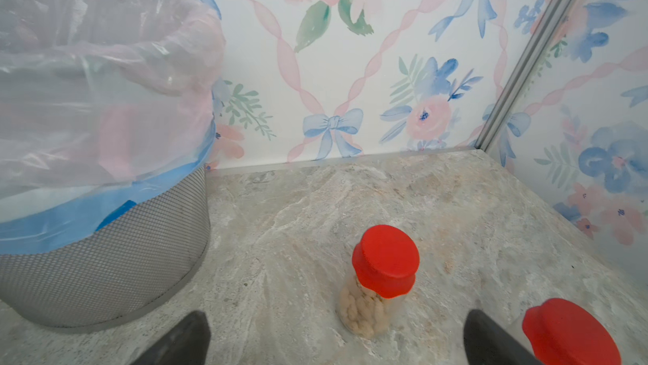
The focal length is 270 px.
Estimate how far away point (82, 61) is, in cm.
14.9
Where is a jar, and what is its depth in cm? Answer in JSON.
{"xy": [378, 285], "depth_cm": 26.8}
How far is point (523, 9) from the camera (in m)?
0.605
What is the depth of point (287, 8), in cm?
43.2
